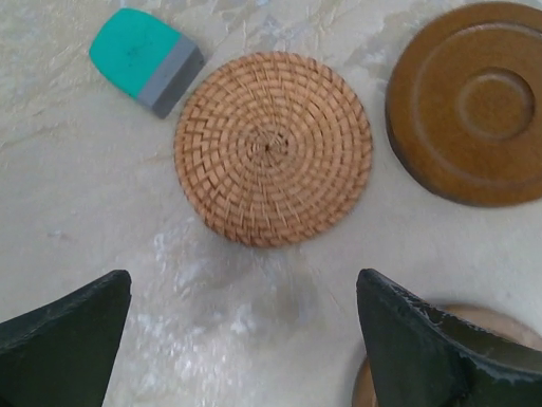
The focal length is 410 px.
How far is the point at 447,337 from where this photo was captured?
0.09 m

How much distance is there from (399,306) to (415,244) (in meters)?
0.12

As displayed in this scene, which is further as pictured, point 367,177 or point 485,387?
point 367,177

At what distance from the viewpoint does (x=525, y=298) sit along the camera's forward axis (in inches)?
8.34

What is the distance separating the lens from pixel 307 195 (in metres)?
0.22

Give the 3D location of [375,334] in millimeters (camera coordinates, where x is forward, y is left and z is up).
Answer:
(125, -32, -40)

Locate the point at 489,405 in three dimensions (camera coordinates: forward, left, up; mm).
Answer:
(64, -34, -32)

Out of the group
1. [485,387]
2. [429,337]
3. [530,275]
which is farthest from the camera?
[530,275]

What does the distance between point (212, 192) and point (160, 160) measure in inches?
1.50

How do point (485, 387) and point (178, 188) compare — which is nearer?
point (485, 387)

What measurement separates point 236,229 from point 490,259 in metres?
0.14

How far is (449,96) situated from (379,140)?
0.04 meters

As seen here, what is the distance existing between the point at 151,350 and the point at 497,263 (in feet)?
0.62

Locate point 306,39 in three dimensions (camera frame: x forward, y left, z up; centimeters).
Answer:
(23.5, -2.0, 9.3)

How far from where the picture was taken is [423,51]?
22.0 centimetres

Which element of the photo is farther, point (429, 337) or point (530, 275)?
point (530, 275)

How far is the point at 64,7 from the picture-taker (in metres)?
0.25

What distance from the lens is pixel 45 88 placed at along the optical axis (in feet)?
0.79

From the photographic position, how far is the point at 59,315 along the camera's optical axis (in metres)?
0.10

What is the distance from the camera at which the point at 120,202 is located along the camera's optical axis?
0.23 m

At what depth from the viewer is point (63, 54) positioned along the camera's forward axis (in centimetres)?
24.3

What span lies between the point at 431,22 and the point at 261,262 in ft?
0.52

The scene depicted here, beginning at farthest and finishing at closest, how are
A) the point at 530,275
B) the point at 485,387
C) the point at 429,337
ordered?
the point at 530,275, the point at 429,337, the point at 485,387
